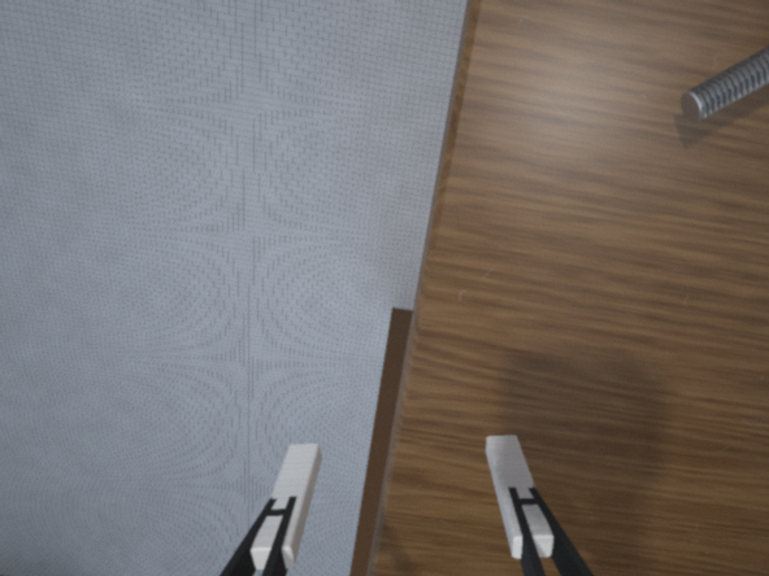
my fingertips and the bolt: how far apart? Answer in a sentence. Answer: Distance is 13.7 centimeters.
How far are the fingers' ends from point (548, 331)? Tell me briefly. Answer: Close to 6.1 centimeters.
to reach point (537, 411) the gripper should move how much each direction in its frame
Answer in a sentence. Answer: It needs 4.7 centimeters right, 0.4 centimeters up and 1.3 centimeters forward.
